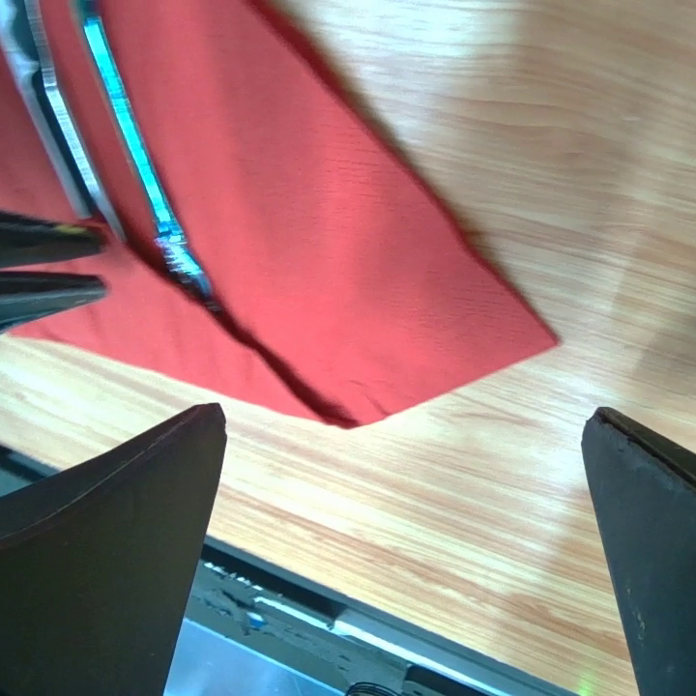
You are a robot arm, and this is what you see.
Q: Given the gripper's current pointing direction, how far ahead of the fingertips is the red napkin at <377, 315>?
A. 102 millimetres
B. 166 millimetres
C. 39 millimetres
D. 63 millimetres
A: C.
